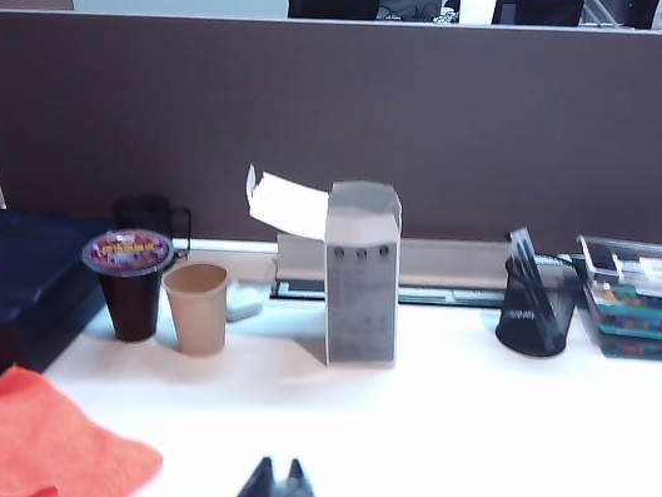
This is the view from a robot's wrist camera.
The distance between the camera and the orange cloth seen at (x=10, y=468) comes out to 50.2 cm.
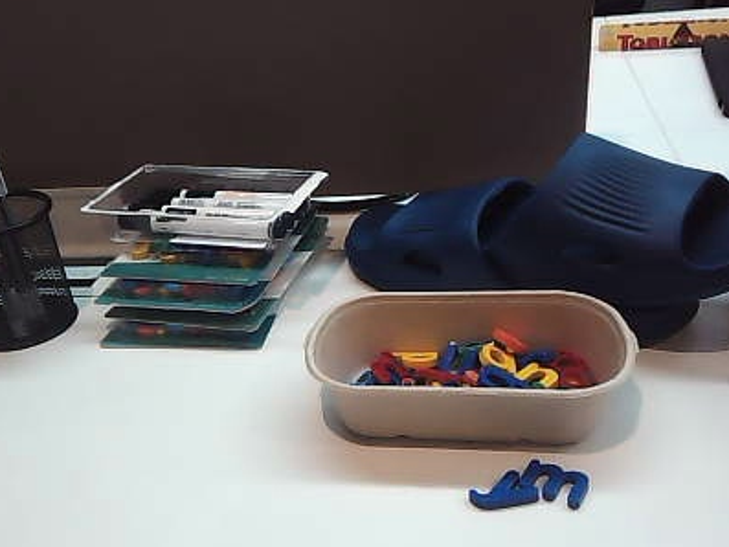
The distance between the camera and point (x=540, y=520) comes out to 43.2 cm.
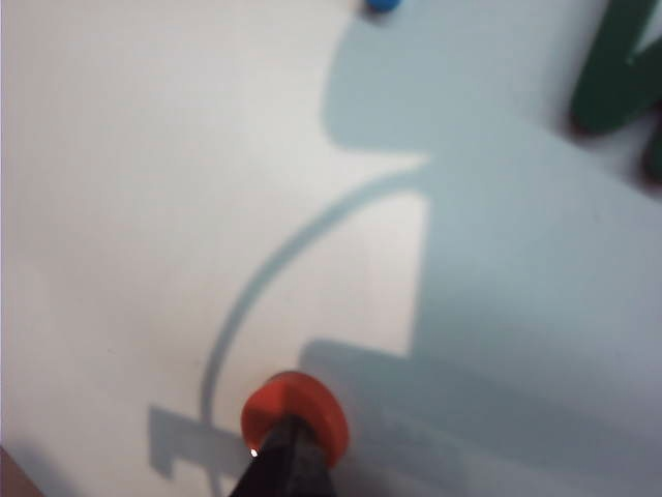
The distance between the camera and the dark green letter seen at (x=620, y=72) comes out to 6.4 cm.
